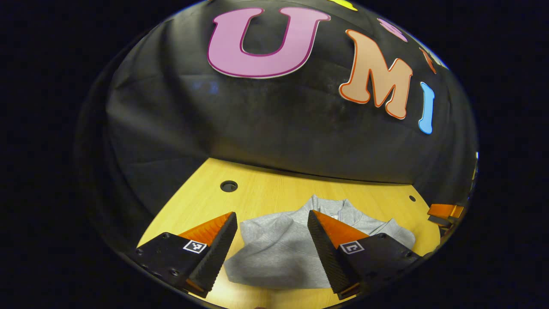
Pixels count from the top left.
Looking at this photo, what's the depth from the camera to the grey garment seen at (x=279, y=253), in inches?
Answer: 7.7 inches
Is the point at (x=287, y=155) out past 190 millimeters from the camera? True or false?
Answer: true
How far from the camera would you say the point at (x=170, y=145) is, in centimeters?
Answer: 33.2 centimeters
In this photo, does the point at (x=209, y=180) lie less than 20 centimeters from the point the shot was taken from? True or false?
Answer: false
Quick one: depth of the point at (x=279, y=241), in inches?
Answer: 8.7 inches
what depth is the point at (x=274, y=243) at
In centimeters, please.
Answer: 21.8 centimeters
